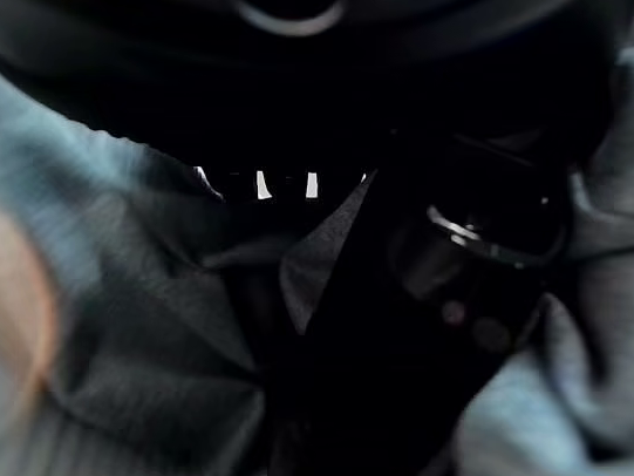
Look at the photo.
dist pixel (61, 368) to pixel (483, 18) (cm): 9.5
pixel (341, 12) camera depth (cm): 6.3
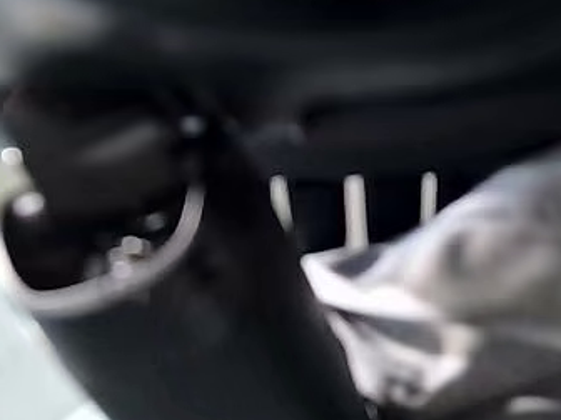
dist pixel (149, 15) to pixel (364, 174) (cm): 2.9
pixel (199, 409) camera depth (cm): 5.7
